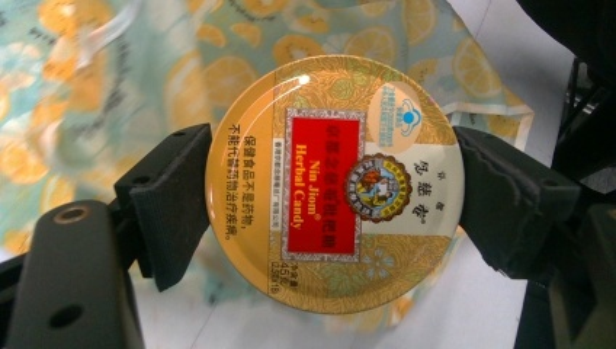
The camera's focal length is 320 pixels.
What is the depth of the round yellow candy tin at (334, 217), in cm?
7.8
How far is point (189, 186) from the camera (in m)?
0.078
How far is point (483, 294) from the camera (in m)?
0.236
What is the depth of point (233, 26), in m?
0.280
